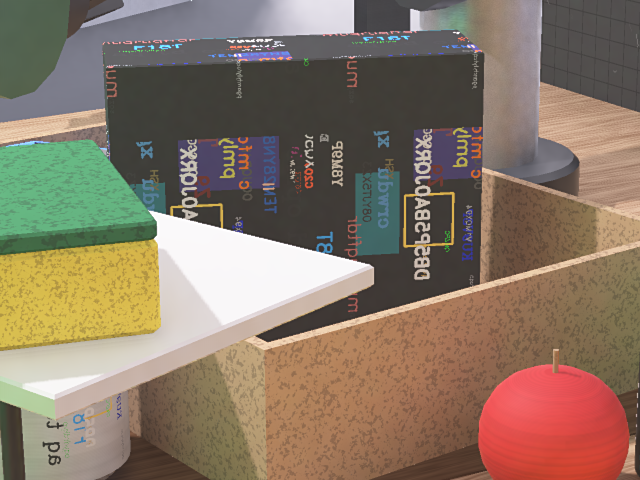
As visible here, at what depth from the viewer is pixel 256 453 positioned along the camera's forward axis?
0.77 meters

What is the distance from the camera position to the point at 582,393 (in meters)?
0.76

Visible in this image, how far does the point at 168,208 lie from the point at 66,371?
1.267ft

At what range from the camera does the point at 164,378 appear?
2.693ft

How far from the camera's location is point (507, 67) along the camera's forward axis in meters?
1.15

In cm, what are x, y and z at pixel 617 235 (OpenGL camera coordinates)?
(15.3, 0.2, -93.1)

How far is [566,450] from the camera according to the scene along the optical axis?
74.4cm

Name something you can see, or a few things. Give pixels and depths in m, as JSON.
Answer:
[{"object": "box", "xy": [313, 150], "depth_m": 0.911}]

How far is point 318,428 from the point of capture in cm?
77.8

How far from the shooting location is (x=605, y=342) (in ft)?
2.88

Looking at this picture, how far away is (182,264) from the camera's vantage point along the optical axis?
62.0cm

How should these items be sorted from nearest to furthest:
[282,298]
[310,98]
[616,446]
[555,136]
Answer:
[282,298] < [616,446] < [310,98] < [555,136]

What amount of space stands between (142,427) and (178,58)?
0.19m

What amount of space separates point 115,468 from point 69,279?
0.903 ft

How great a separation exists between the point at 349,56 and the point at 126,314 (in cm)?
37.7

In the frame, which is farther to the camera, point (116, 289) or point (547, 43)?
point (547, 43)

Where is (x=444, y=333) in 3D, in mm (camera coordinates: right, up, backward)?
(56, -42, -810)

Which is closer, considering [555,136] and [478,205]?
[478,205]
